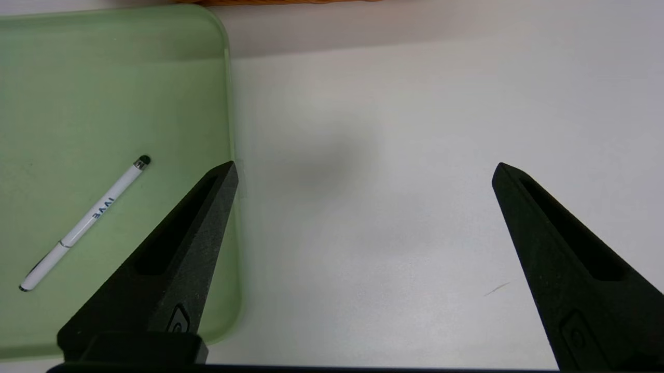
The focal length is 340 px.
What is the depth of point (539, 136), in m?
0.278
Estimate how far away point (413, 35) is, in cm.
28.4
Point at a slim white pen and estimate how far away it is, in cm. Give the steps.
Position in the image: (86, 222)
Edges: (21, 291), (147, 156)
Size in the image = √((147 - 21)² + (291 - 156)²) = 185 px
Physical size ≈ 14.1 cm
Depth = focal length × physical size / size in the image = 340 × 14.1 / 185 = 25.9 cm
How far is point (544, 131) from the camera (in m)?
0.278
